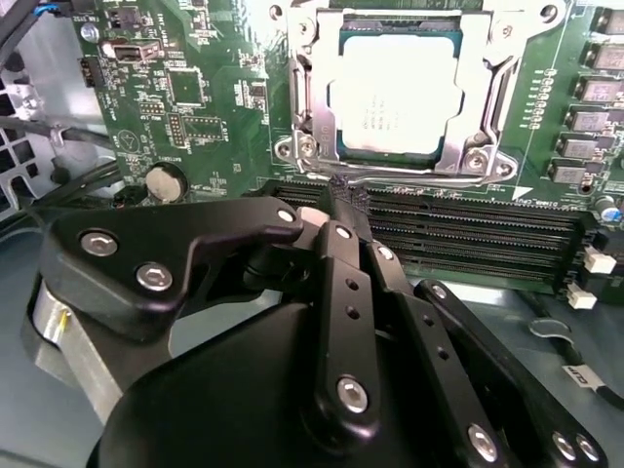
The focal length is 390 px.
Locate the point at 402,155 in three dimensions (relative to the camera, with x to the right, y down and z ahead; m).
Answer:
(0.038, -0.032, 0.161)

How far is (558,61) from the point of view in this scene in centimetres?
13.2

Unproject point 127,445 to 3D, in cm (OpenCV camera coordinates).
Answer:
(-2.4, 2.8, 5.0)

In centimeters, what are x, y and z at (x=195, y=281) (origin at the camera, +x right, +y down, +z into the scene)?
(-2.8, 1.2, 9.3)

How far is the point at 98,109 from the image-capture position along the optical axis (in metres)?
0.210

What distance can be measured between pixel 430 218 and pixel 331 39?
8.8 centimetres

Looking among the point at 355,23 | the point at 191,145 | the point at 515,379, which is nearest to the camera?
the point at 515,379

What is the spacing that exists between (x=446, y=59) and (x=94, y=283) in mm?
129

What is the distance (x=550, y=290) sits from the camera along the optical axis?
0.181 m

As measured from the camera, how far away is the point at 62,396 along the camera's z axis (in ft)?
0.492

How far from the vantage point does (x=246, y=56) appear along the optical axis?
15.8cm

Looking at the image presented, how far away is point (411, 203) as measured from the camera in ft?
0.575

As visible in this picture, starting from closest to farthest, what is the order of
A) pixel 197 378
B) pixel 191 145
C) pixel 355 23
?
pixel 197 378 → pixel 355 23 → pixel 191 145

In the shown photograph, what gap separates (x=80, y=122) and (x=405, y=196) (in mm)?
185

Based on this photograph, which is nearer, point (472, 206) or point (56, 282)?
point (56, 282)

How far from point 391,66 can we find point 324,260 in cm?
8.3

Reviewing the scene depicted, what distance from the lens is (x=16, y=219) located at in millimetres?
240

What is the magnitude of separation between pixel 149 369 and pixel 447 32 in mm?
134

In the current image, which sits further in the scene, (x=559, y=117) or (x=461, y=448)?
(x=559, y=117)

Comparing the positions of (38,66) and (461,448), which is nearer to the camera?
(461,448)

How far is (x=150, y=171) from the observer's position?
0.198m

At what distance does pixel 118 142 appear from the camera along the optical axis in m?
0.200

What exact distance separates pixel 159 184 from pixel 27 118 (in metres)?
0.093
